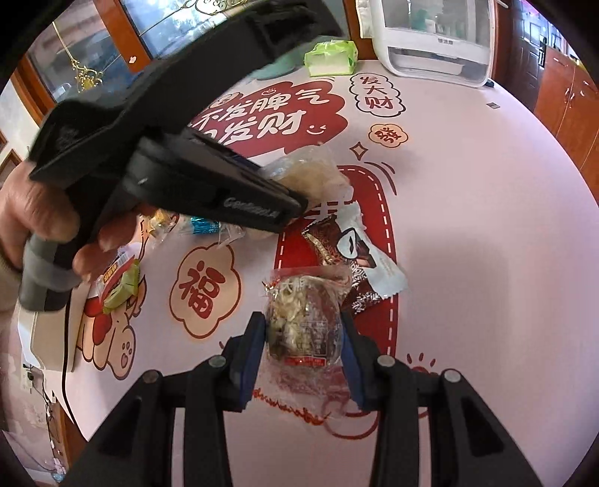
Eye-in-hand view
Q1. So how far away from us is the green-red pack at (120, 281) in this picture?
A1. 19.6 centimetres

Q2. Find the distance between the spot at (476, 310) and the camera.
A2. 12.8 centimetres

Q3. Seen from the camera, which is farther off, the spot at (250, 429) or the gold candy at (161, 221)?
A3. the gold candy at (161, 221)

